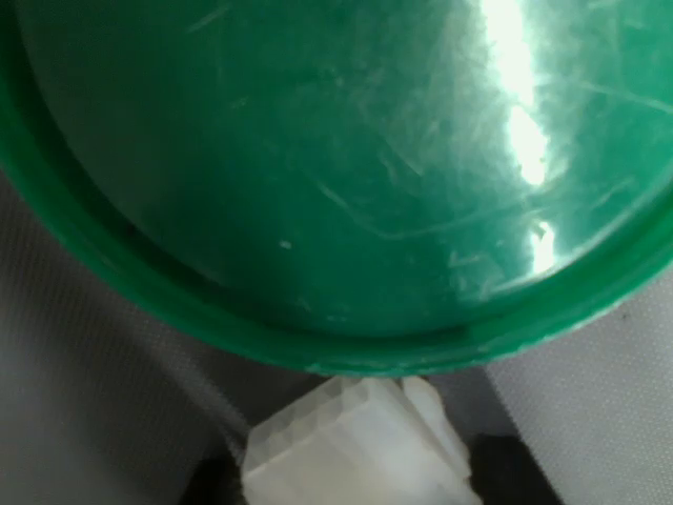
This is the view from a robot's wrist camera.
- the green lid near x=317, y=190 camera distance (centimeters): 7.4
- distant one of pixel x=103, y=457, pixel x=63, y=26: pixel x=103, y=457
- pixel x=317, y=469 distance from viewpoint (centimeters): 9.0
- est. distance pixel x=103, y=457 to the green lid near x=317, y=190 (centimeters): 5.7
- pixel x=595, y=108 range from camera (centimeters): 7.0
